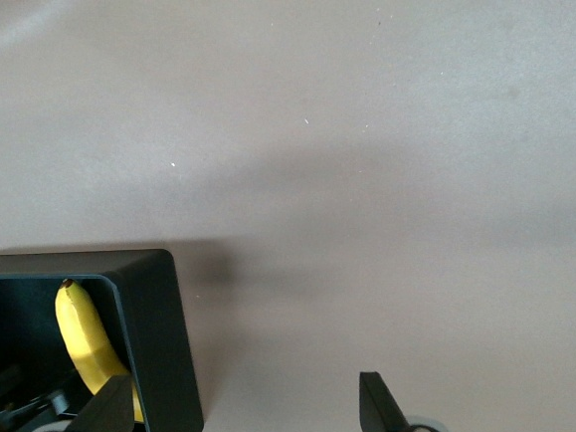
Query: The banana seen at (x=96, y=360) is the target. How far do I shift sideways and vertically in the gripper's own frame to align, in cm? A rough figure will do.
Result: 18 cm to the left, 10 cm down
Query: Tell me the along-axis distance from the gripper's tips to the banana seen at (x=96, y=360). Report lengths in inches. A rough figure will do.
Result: Roughly 9 in
